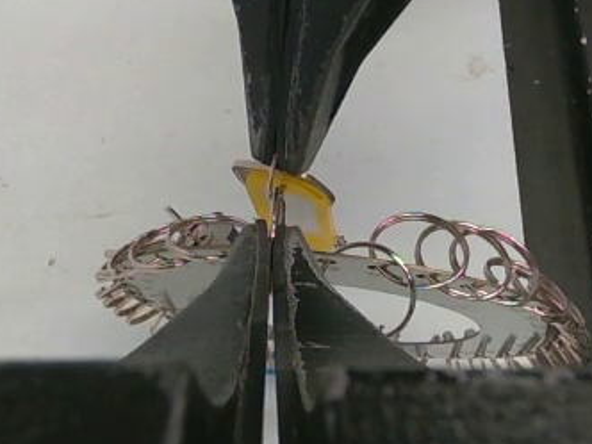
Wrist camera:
### Please report the distance between the lens and pixel [339, 332]. Measure in centimetres.
9.1 centimetres, roughly.

### How far back from the lens is pixel [120, 148] in centimetres?
Looks like 39.4 centimetres.

### Report the depth value at pixel [245, 41]. Measure in centimetres.
About 13.2 centimetres.

